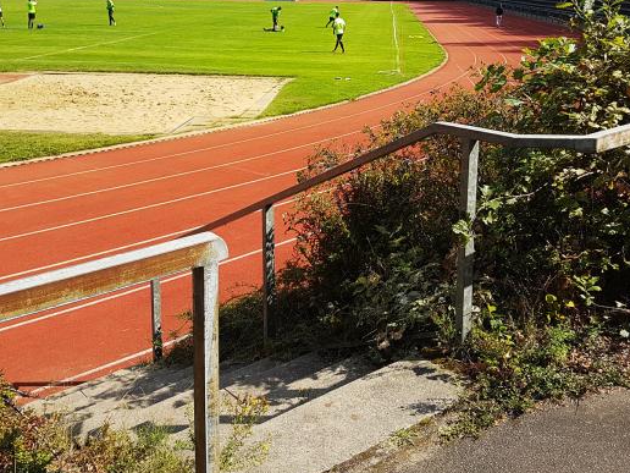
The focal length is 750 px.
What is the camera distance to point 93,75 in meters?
26.5

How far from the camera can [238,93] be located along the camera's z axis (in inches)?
910

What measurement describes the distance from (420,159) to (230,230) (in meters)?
6.05

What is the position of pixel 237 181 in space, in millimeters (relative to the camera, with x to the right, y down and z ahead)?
(-1399, -992, 13618)

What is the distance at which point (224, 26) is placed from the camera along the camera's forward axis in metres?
49.5

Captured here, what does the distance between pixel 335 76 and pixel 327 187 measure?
21.9 meters

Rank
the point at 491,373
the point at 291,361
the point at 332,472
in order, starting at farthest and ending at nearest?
the point at 291,361
the point at 491,373
the point at 332,472

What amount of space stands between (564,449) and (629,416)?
0.44 meters

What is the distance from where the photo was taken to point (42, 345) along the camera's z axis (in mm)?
7519

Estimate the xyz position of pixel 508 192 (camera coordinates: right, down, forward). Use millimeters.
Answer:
(1086, -247, 4214)

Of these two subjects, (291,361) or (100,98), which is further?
(100,98)

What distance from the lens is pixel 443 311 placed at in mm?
3993

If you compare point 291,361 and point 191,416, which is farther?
point 291,361

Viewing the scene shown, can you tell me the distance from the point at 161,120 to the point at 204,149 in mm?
3671

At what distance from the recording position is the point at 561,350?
3.69m

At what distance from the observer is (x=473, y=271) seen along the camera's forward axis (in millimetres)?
3970

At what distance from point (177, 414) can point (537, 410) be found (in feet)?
6.74

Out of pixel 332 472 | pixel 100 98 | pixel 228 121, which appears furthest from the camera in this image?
pixel 100 98

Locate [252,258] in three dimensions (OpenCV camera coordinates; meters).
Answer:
(-0.81, 0.28, 9.68)

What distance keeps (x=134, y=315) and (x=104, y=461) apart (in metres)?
5.33

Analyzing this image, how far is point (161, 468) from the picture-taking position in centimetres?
285

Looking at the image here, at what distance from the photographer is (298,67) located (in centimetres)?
2916

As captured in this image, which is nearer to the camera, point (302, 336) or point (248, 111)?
point (302, 336)
